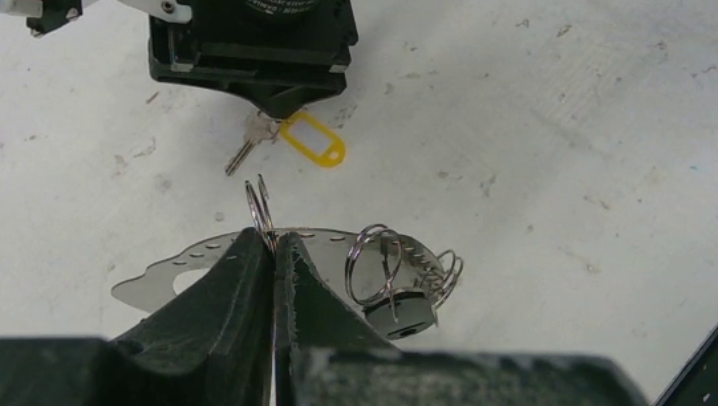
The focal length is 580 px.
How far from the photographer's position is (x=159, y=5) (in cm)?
23.6

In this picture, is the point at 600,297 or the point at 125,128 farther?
the point at 125,128

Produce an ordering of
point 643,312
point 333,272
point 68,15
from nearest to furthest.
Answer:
point 333,272
point 68,15
point 643,312

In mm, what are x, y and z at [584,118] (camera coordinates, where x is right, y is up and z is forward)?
(130, 49, 348)

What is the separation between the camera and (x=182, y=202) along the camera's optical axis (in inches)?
14.31

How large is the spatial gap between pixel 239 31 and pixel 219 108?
0.466ft

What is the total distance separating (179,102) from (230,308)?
0.329m

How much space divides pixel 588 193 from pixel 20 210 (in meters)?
0.366

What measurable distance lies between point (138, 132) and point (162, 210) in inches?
2.55

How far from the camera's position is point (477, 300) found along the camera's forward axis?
0.320 metres

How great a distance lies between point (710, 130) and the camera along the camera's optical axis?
33.6 cm

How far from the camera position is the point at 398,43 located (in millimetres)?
383

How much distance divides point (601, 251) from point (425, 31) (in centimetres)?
17.4

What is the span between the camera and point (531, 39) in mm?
370

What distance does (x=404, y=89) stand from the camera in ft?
1.215

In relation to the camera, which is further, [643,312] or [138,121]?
[138,121]

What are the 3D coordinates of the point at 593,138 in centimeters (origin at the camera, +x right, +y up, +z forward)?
(13.3, 3.7, 34.3)

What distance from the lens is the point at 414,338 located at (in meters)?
0.321

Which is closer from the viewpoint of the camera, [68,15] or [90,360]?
[90,360]

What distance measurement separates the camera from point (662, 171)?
0.332 metres

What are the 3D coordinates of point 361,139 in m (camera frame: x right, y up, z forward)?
(0.001, 0.040, 0.362)

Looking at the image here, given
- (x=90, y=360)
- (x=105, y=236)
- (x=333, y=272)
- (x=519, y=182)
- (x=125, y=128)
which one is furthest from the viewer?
(x=125, y=128)

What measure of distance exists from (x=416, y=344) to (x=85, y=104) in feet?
0.945
